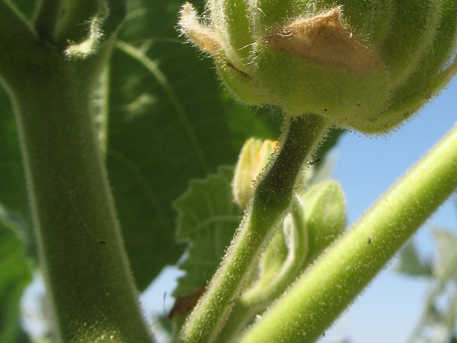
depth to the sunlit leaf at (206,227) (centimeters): 12.4
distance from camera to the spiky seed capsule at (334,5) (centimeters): 9.5
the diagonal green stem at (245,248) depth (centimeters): 9.6
